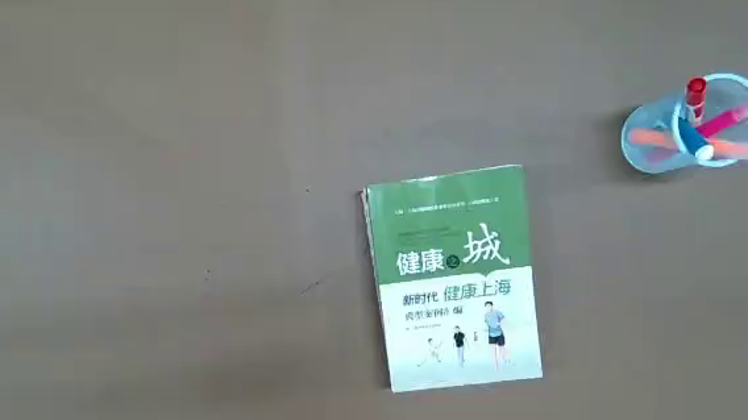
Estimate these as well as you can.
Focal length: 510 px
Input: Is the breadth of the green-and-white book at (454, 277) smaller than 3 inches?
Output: No.
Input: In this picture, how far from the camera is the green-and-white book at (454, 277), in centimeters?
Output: About 57.5 centimeters.
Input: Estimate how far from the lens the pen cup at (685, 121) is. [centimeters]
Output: I'd say 52.5 centimeters.
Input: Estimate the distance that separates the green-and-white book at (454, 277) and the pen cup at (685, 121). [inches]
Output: It's about 11.2 inches.
